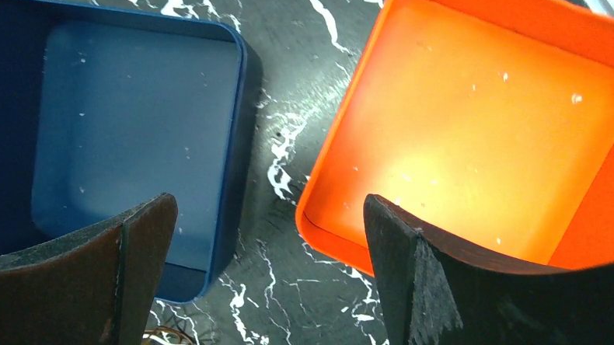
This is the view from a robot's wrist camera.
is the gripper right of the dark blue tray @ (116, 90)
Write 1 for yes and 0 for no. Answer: 1
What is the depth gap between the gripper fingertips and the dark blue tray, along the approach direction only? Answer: 5.5 inches
